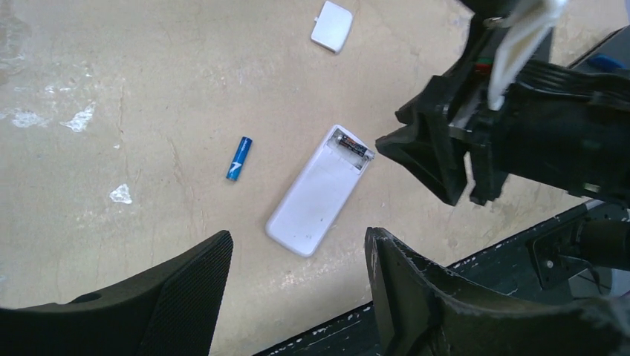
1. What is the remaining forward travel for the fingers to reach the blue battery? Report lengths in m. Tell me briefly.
0.133 m forward.
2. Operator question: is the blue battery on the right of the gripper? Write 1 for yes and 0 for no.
0
